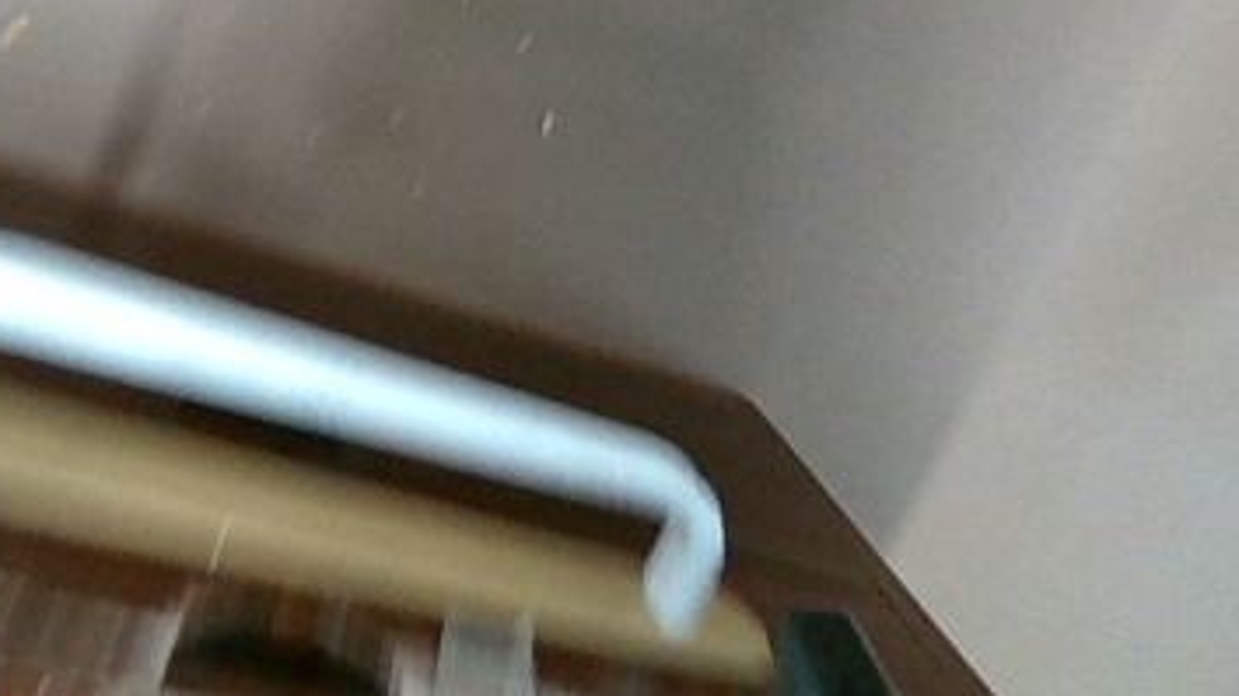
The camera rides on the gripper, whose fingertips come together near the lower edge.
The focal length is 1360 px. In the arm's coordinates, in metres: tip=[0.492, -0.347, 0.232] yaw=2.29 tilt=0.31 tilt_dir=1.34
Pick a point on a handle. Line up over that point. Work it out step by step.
Handle: pixel (267, 382)
Spot straight below the gripper: (323, 340)
Error right in the image ≈ -0.011 m
Error up in the image ≈ -0.005 m
Image right, in the arm's axes = (cos(yaw), sin(yaw)) = (cos(2.29), sin(2.29)) = (-0.659, 0.752)
Image up, in the arm's axes = (-sin(yaw), cos(yaw)) = (-0.752, -0.659)
Move = error right * image right + error up * image up = -0.011 * (-0.659, 0.752) + (-0.005) * (-0.752, -0.659) = (0.011, -0.005) m
Target = tip + move = (0.492, -0.347) + (0.011, -0.005) = (0.503, -0.352) m
Distance to move = sqrt(0.011^2 + (-0.005)^2) = 0.012 m
Lined up already (within 0.02 m)? 0.012 < 0.02, so yes
